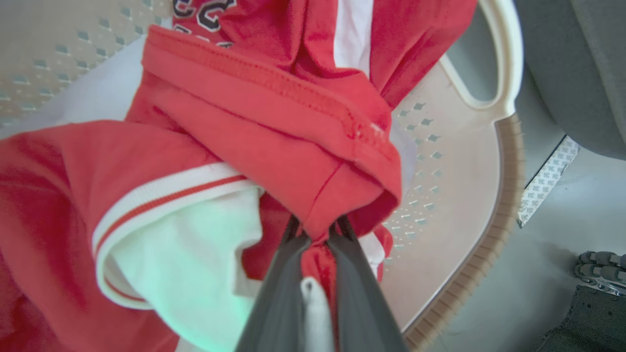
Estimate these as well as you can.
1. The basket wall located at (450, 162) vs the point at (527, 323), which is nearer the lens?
the basket wall located at (450, 162)
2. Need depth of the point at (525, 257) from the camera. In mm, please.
approximately 344 mm
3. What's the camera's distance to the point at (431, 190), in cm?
approximately 17.4 cm
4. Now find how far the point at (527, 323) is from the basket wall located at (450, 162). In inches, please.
approximately 15.2 in
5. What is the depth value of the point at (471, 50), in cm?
approximately 29.5 cm
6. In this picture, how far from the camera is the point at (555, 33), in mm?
approximately 231 mm
